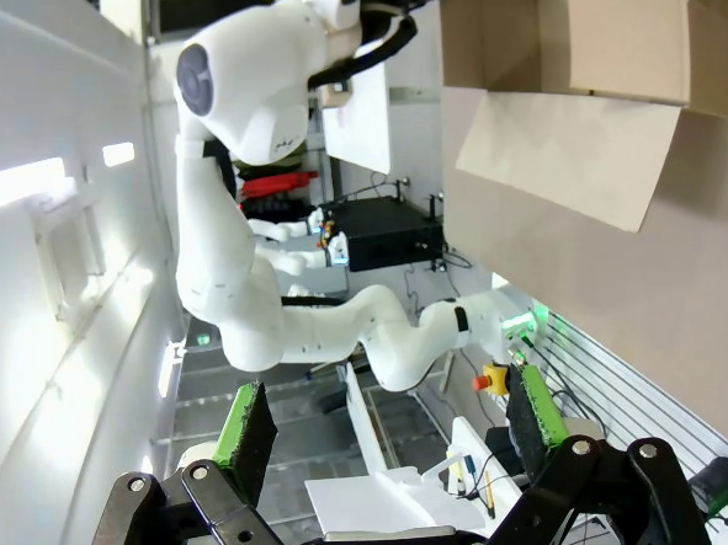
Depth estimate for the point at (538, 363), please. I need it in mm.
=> It's 977 mm away.
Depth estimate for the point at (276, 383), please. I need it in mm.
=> It's 4690 mm away.
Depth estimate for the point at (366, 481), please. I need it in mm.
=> It's 1227 mm away.
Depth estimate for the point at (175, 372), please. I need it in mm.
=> It's 5060 mm away.
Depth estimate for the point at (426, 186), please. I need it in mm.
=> It's 3189 mm away.
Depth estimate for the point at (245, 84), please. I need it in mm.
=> It's 369 mm away.
